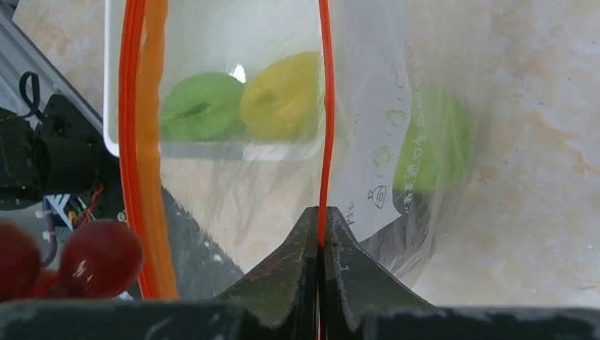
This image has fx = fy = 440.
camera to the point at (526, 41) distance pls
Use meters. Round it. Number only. 0.30
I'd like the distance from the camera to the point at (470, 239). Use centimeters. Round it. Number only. 32
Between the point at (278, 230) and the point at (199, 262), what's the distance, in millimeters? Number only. 97
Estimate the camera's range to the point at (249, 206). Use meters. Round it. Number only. 0.42
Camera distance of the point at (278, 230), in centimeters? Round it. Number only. 40
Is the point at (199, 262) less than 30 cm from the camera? no
